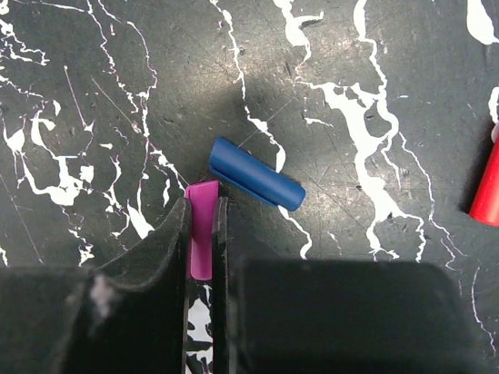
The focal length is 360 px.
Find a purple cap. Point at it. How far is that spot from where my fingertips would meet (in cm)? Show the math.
Where the fingertips would meet: pixel (206, 205), depth: about 14.9 cm
Purple cap: pixel (200, 244), depth: about 14.5 cm
Forward = object depth - fingertip depth = 14.5 - 14.9 = -0.4 cm
Right of the fingertips: about -0.2 cm
Down from the fingertips: about 1.6 cm
Distance = sqrt(forward^2 + right^2 + down^2) = sqrt((-0.4)^2 + (-0.2)^2 + 1.6^2) = 1.7 cm
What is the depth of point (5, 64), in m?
0.149
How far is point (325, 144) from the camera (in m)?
0.147
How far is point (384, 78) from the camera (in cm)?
14.1
